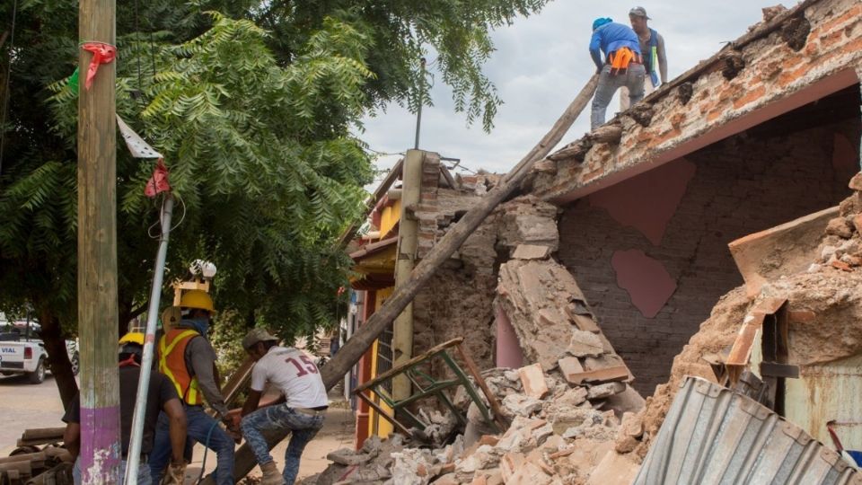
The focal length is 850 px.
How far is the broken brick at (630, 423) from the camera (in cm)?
453.5
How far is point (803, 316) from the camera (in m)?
3.51
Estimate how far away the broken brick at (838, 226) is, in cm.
414.8
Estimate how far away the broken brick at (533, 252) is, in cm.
845.3
